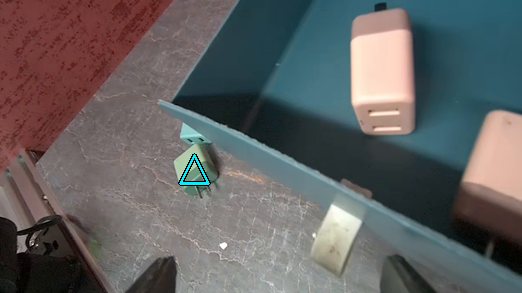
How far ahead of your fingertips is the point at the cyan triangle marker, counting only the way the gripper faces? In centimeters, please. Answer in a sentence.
The fingertips would draw even with the point at the cyan triangle marker after a forward move of 21.7 centimetres.

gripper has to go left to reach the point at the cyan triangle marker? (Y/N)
Y

